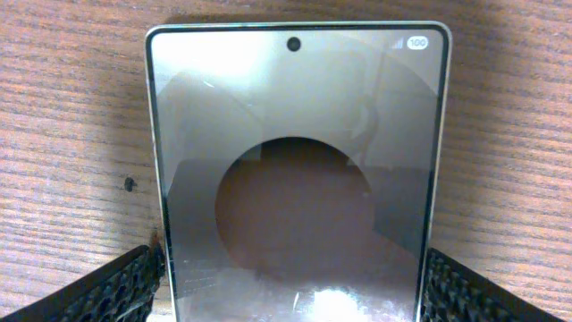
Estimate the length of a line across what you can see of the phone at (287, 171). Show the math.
Real span ≈ 8.4 cm
Edges: (157, 171), (436, 171)
Span in pixels = 436 − 157 = 279 px
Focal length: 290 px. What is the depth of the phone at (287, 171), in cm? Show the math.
Distance from the camera = focal length × real span / span in pixels = 290 × 8.4 / 279 = 8.7 cm
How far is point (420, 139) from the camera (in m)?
0.084
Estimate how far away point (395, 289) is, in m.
0.095
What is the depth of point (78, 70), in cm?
8.4
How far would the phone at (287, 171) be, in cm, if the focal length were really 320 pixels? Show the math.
Distance from the camera = focal length × real span / span in pixels = 320 × 8.4 / 279 = 9.6 cm
